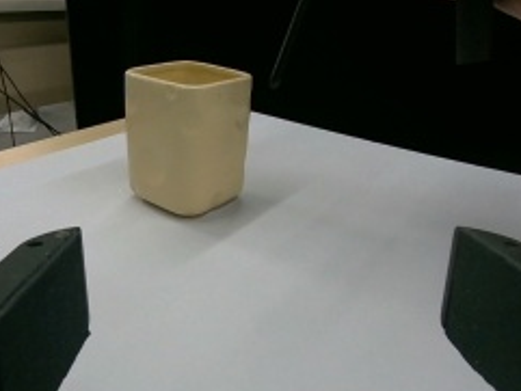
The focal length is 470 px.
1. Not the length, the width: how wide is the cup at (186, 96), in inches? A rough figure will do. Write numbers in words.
four inches
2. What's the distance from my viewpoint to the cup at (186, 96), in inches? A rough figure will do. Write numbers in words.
thirteen inches
